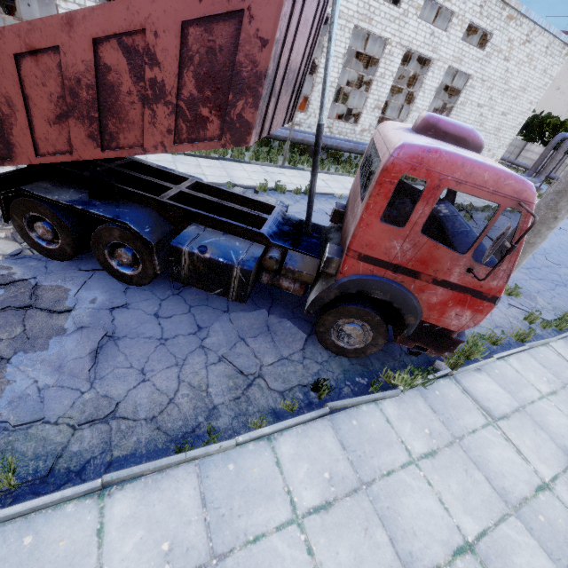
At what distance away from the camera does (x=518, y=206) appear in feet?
11.0

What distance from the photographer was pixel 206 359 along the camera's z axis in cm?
473

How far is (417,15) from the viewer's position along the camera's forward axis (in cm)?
1830

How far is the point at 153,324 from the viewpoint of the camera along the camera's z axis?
5035 mm

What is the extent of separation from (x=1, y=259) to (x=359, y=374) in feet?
22.9

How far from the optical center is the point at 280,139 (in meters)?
15.6

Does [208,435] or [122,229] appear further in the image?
[122,229]

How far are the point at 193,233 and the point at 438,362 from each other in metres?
5.47

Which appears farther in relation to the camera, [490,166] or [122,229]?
[122,229]

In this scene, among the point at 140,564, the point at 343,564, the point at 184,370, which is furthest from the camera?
the point at 184,370

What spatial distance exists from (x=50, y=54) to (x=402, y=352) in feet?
23.7

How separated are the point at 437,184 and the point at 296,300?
3.82m

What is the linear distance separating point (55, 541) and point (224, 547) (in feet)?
5.39

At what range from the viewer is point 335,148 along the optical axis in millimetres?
17203

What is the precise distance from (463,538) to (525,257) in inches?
166

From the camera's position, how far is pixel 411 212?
11.8ft

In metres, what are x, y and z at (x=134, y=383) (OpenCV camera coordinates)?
(-2.18, 1.45, 4.14)

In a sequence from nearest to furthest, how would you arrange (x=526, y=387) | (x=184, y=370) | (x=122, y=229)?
(x=184, y=370) < (x=122, y=229) < (x=526, y=387)

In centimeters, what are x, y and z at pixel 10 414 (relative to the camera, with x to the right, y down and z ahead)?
(-330, 158, 342)

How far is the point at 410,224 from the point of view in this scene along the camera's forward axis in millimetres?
3693

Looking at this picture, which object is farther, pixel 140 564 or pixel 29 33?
pixel 29 33

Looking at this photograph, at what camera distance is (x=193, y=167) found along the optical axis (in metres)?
11.4

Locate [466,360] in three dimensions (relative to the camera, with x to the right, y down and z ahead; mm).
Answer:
(4046, 1703, 6301)
